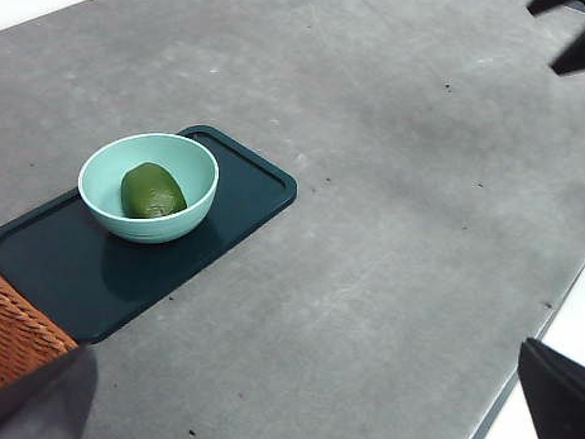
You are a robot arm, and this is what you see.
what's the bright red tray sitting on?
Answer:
the tray is dark teal, on a grey surface
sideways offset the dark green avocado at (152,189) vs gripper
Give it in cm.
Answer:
Should be 14.8 centimetres to the left.
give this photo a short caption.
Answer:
avocado in a mint bowl on a dark tray
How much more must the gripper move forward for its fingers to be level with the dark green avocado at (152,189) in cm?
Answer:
Still 40.4 centimetres.
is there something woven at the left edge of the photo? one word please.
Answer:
yes
